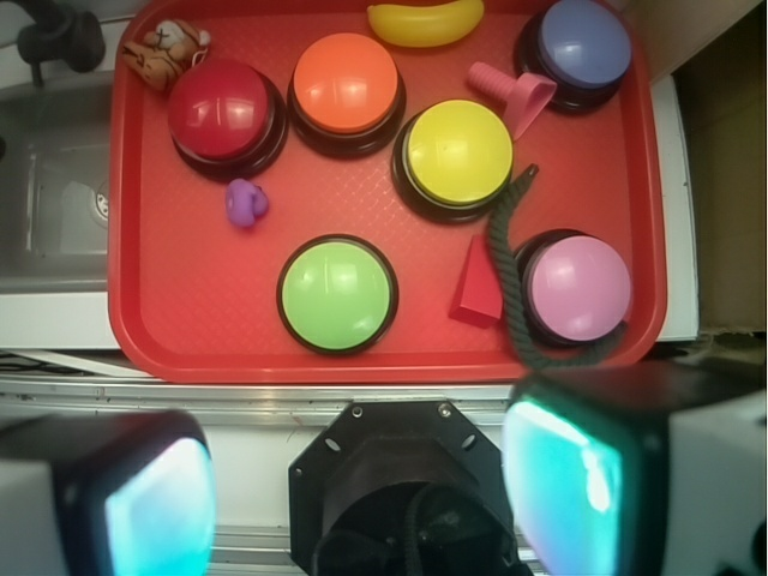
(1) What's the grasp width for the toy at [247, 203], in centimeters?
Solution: 2.9 cm
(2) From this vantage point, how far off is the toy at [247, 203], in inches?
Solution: 10.4 in
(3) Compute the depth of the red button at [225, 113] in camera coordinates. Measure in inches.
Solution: 10.0 in
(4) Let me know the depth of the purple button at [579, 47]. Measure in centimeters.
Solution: 27.3 cm
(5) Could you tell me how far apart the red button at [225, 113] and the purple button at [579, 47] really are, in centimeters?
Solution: 25.7 cm
